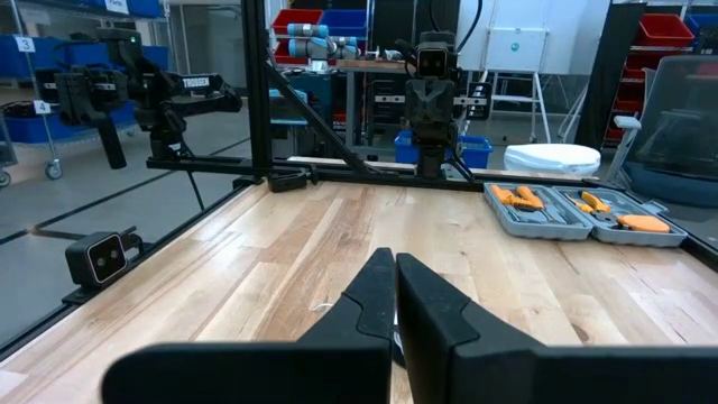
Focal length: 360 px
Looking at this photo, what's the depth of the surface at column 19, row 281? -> 65.8 in
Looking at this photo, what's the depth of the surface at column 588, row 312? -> 14.9 in
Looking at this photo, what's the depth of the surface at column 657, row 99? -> 77.4 in
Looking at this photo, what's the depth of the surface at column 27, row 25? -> 121.0 in
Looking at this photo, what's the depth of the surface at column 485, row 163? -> 79.4 in
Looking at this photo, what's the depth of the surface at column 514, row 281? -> 17.0 in
